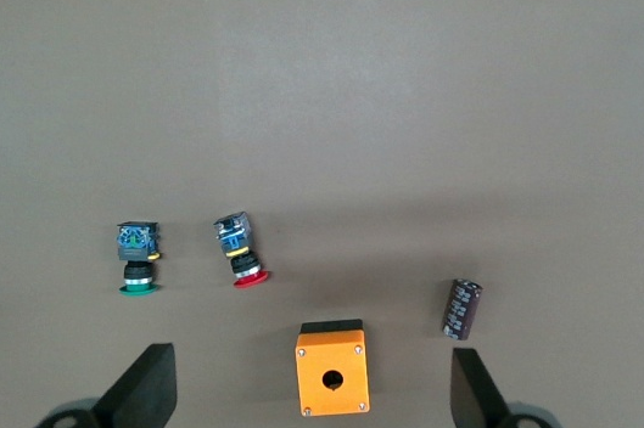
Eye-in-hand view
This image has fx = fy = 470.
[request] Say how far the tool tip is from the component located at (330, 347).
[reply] 33.6 cm
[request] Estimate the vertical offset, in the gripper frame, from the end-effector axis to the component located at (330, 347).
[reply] 14.0 cm down
